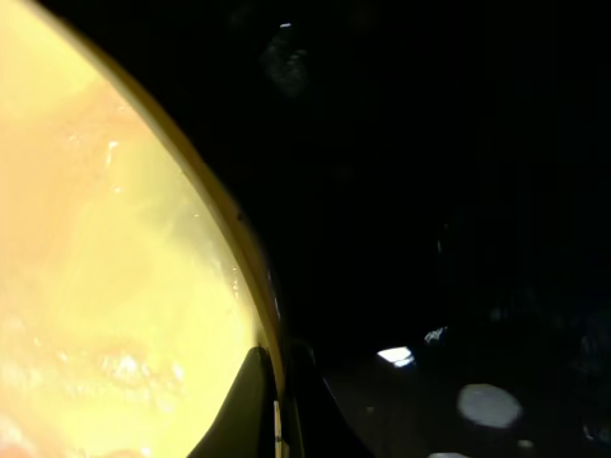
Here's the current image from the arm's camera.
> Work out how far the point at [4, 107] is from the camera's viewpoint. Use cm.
~10 cm
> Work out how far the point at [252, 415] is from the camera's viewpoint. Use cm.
~6 cm
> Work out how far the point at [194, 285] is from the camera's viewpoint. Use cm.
~10 cm
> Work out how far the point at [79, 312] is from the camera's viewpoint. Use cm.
~11 cm
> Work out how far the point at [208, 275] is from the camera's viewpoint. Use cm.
~10 cm
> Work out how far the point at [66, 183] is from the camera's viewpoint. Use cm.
~10 cm
